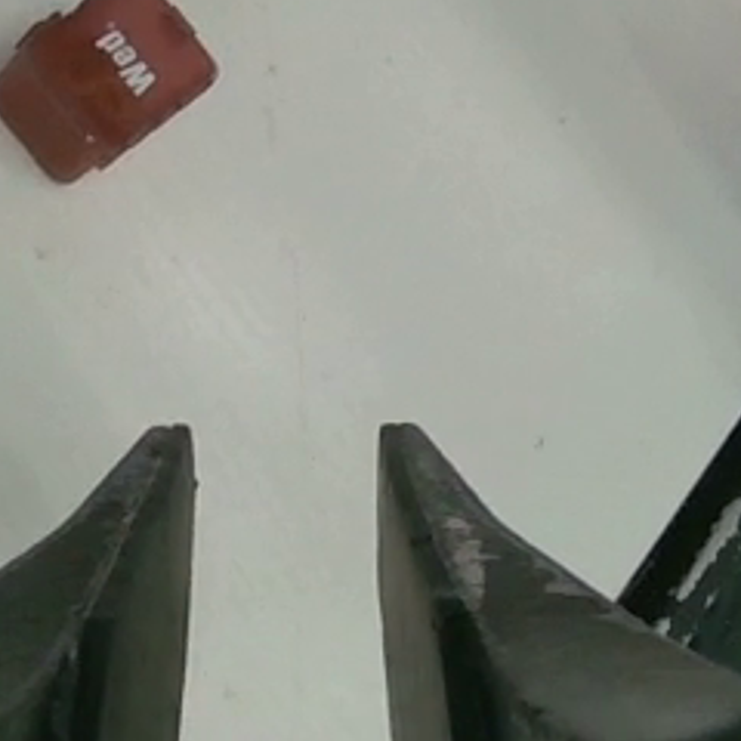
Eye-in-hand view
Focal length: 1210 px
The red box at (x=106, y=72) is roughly 29 mm across.
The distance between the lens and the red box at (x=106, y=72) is 235 mm.
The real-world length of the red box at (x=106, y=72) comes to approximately 42 mm.
